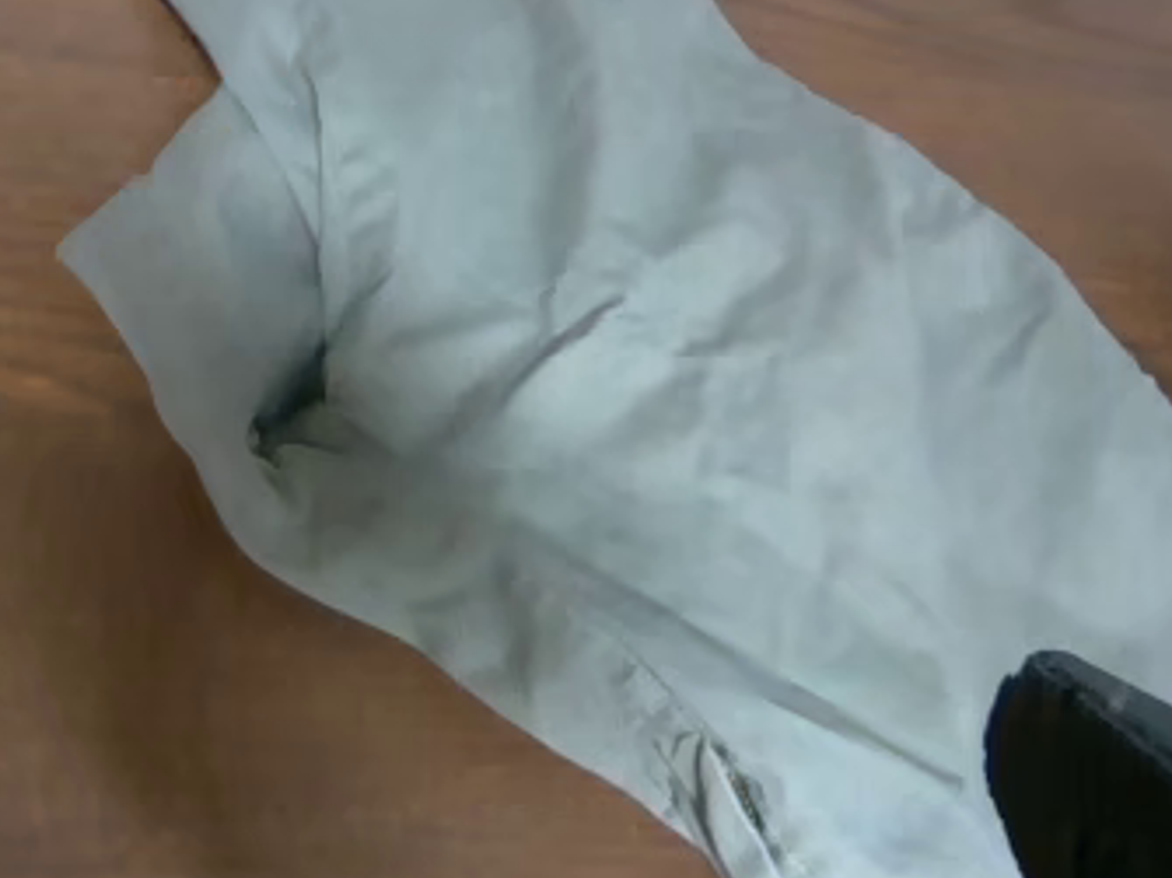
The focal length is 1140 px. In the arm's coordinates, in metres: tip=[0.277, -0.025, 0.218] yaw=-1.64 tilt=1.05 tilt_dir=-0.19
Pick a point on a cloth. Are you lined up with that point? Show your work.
Cloth: at (645, 400)
Going straight down, the gripper lands: below the picture
Offset right in the picture ≈ 0.105 m
Offset up in the picture ≈ 0.161 m
Picture right, in the arm's axes = (cos(yaw), sin(yaw)) = (cos(-1.64), sin(-1.64)) = (-0.069, -0.998)
Picture up, in the arm's axes = (-sin(yaw), cos(yaw)) = (0.998, -0.069)
Move = offset right · picture right + offset up · picture up = 0.105 · (-0.069, -0.998) + 0.161 · (0.998, -0.069) = (0.153, -0.116) m
New position = tip + move = (0.277, -0.025) + (0.153, -0.116) = (0.430, -0.141) m
Length of the move = √(0.153² + (-0.116)²) = 0.192 m
Lined up (within 0.02 m)? 0.192 ≥ 0.02, so no
